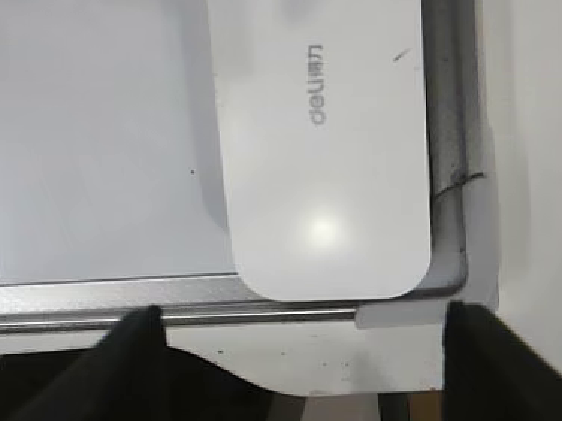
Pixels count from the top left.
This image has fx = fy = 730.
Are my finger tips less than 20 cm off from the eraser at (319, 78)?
Yes

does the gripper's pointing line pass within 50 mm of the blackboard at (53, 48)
No

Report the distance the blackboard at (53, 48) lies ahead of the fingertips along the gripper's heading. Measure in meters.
The blackboard at (53, 48) is 0.152 m ahead.

